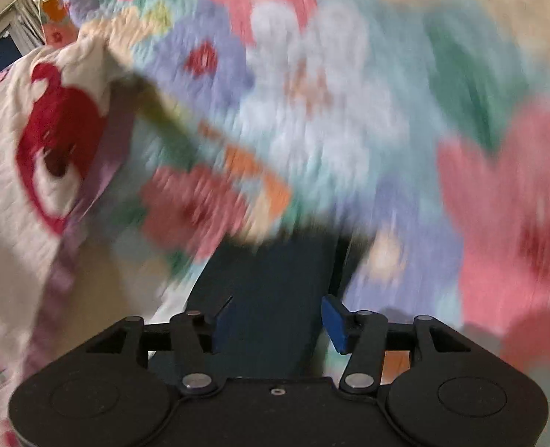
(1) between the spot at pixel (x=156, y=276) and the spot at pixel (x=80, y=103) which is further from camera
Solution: spot at pixel (x=156, y=276)
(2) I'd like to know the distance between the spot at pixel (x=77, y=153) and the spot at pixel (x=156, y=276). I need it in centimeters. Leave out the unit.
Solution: 23.1
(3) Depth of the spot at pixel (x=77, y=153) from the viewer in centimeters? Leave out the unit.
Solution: 29.5
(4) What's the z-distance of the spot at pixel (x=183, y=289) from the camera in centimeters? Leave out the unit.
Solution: 41.8
